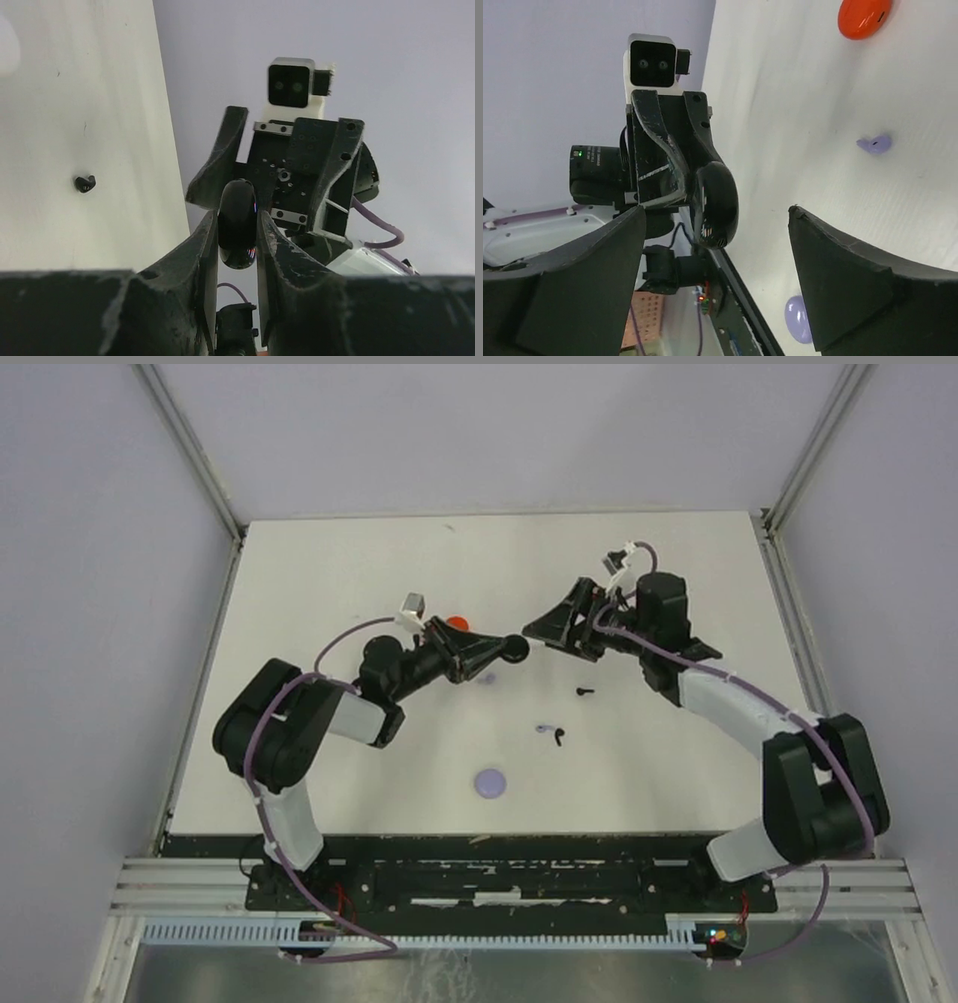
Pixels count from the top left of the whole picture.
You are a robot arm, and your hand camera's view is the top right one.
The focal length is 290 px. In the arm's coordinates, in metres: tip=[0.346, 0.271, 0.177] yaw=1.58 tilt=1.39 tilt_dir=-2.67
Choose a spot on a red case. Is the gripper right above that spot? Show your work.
Red case: at (863, 16)
Going straight down, the gripper lands at: (924, 217)
Error right in the image ≈ -0.014 m
Error up in the image ≈ 0.175 m
Image right, in the arm's axes = (cos(yaw), sin(yaw)) = (cos(1.58), sin(1.58)) = (-0.009, 1.000)
Image up, in the arm's axes = (-sin(yaw), cos(yaw)) = (-1.000, -0.009)
Move = error right · image right + error up · image up = -0.014 · (-0.009, 1.000) + 0.175 · (-1.000, -0.009) = (-0.175, -0.016) m
Goal = tip + move = (0.346, 0.271) + (-0.175, -0.016) = (0.171, 0.255) m
Length of the move = √((-0.175)² + (-0.016)²) = 0.176 m
Lined up (within 0.02 m)? 0.176 ≥ 0.02, so no
